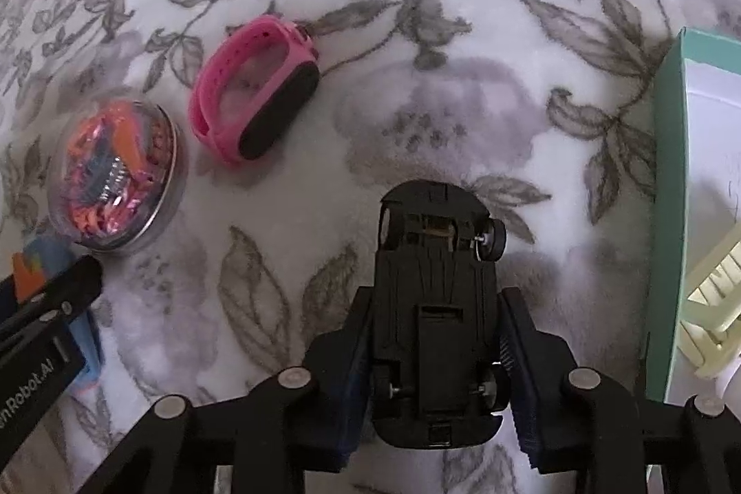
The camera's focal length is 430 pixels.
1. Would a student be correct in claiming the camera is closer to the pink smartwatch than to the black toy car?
no
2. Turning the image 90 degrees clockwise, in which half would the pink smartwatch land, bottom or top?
top
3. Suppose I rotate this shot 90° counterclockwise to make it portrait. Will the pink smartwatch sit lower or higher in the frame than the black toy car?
lower
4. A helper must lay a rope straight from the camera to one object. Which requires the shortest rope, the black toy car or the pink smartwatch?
the black toy car
